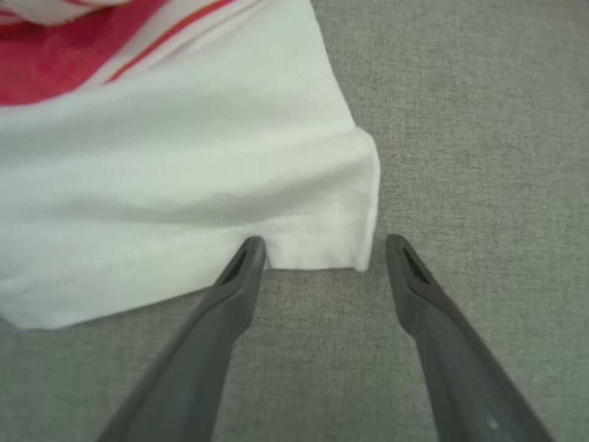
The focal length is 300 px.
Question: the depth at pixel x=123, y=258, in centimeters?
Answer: Around 9.3 centimeters.

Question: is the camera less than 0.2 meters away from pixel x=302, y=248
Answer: yes

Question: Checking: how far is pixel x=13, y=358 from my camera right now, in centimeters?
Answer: Roughly 9.2 centimeters from the viewpoint.

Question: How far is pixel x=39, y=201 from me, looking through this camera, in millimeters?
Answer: Maybe 89 millimeters.

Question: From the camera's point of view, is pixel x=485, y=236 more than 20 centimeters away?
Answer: no

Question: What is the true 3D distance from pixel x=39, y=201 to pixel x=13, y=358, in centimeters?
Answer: 4.9 centimeters or so.

